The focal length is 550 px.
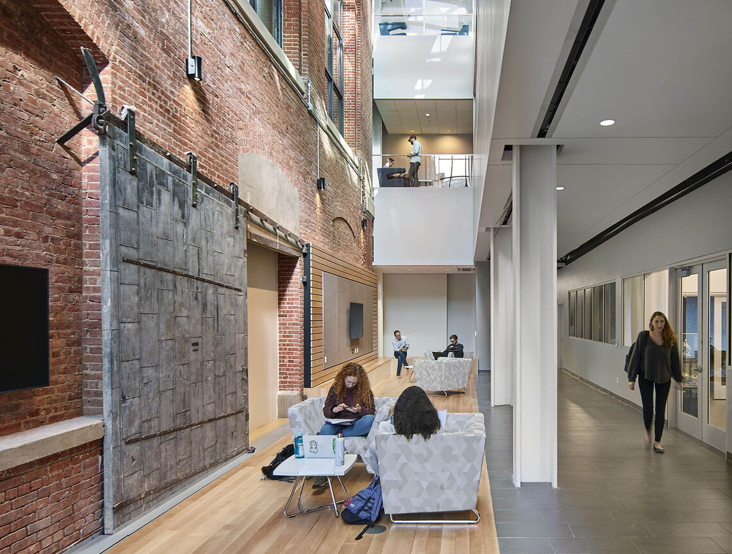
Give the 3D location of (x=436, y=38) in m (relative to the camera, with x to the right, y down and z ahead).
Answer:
(2.28, -7.75, 17.84)

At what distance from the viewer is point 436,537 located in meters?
3.93

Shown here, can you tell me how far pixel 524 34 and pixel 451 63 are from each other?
52.8ft

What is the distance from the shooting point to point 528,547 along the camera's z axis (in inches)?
150

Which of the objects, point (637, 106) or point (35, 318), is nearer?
point (35, 318)

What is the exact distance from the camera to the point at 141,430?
431cm

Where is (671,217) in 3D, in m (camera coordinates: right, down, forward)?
(4.27, -0.83, 7.69)

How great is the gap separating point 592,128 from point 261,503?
14.0 feet

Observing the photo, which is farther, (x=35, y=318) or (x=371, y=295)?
(x=371, y=295)

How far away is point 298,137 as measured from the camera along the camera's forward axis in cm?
898

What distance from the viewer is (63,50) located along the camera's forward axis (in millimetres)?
3863

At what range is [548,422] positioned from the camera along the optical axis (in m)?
5.20

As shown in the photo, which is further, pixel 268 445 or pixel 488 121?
pixel 268 445

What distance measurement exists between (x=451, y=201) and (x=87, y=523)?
1427 centimetres

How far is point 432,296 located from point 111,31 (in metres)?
17.0

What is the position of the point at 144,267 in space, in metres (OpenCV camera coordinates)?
(-1.78, -0.08, 4.43)

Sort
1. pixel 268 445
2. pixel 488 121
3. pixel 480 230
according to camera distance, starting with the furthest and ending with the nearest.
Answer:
pixel 480 230 > pixel 268 445 > pixel 488 121

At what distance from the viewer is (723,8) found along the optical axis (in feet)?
8.91

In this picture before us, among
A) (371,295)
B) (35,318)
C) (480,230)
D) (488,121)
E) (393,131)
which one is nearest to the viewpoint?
(35,318)

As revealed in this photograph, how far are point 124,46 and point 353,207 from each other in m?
9.62

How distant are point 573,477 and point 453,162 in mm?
12708

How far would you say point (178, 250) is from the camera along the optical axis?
502 cm

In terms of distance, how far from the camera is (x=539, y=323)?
528 cm
